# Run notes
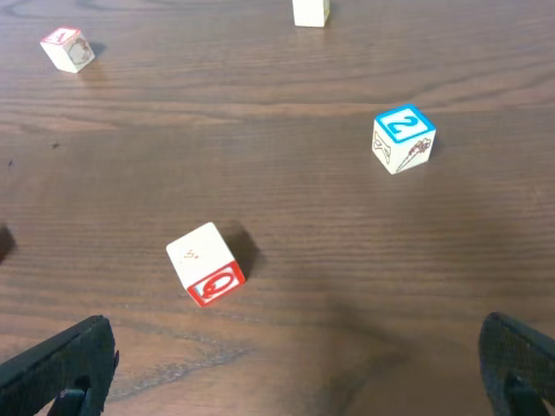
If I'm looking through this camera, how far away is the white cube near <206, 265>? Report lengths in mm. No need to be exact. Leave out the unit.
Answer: 206
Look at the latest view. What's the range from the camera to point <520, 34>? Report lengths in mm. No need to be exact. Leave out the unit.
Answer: 326
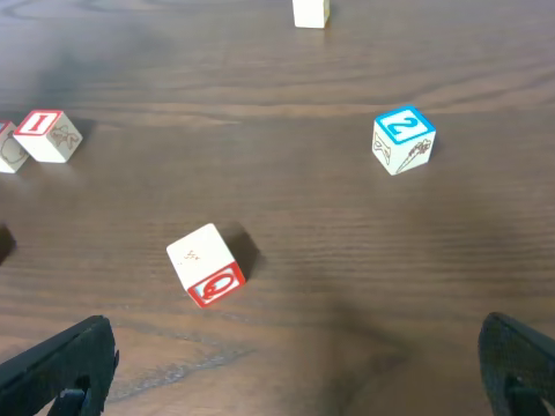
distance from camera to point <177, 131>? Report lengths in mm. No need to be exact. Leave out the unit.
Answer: 315
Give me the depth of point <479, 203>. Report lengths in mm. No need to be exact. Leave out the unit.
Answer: 233
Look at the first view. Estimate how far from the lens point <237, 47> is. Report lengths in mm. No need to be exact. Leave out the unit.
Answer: 374
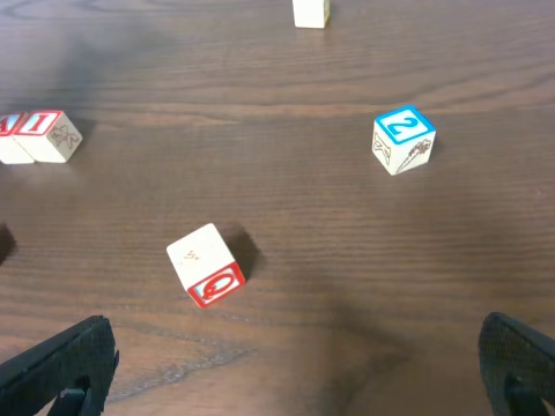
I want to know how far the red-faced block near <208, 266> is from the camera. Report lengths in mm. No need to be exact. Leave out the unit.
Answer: 205
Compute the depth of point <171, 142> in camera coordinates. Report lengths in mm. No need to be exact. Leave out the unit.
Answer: 307
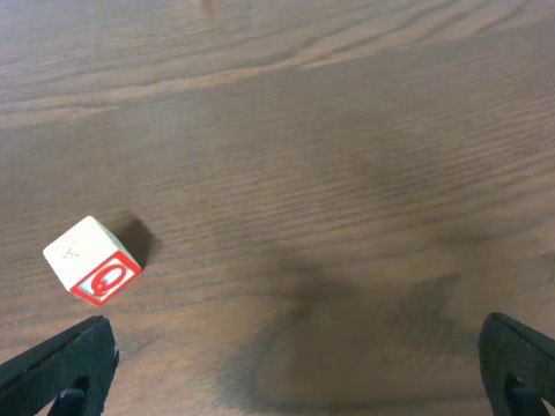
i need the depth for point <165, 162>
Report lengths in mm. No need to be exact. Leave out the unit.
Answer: 255
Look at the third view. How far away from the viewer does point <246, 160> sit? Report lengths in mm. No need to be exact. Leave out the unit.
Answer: 284
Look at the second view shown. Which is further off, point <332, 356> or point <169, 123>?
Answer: point <169, 123>
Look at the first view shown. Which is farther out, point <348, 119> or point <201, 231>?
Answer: point <348, 119>
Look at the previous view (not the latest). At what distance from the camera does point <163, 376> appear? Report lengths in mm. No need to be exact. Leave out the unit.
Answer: 201
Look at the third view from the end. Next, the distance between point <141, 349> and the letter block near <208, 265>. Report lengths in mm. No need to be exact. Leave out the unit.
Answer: 61
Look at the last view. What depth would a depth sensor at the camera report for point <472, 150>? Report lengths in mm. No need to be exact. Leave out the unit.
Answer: 229
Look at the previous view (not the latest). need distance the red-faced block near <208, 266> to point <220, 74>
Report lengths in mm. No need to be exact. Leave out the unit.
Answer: 216
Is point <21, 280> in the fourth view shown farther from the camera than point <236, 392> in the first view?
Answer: Yes.
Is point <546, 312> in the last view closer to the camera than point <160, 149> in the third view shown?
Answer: Yes.
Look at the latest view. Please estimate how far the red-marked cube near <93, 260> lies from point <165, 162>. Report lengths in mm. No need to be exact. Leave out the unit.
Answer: 87
